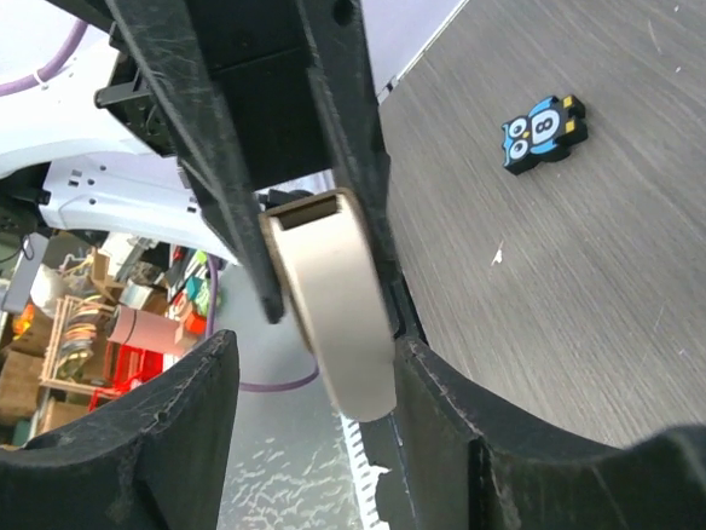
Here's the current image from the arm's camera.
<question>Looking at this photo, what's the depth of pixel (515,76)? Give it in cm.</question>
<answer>about 52.1 centimetres</answer>
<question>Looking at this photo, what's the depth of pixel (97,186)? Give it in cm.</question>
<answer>about 45.3 centimetres</answer>
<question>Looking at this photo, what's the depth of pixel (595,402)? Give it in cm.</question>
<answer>about 36.0 centimetres</answer>
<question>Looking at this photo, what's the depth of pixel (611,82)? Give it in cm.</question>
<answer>about 43.5 centimetres</answer>
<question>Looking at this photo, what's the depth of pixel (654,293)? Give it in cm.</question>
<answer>about 35.4 centimetres</answer>
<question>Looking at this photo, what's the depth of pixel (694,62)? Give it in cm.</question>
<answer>about 38.6 centimetres</answer>
